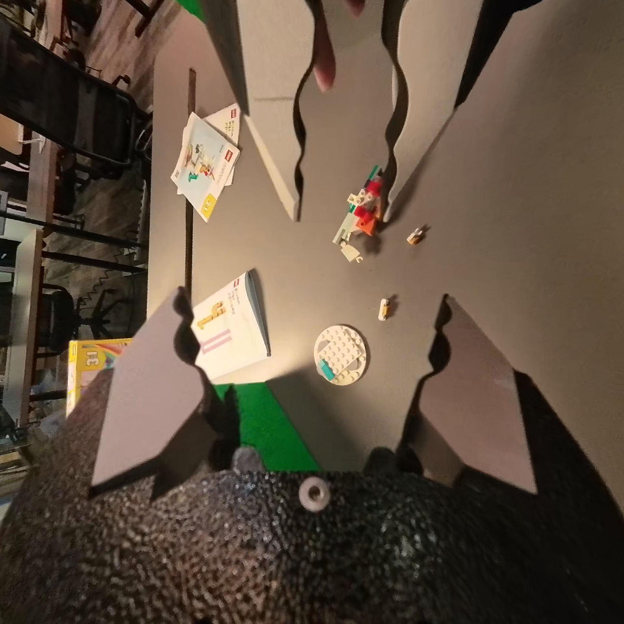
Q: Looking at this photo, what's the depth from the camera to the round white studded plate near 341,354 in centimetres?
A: 27.6 centimetres.
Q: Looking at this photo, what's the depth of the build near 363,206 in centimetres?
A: 24.9 centimetres.
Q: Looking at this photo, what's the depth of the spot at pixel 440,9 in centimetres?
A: 8.3 centimetres.
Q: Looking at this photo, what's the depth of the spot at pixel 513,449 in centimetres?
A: 6.1 centimetres.
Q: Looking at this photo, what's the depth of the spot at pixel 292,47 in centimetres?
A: 9.0 centimetres.
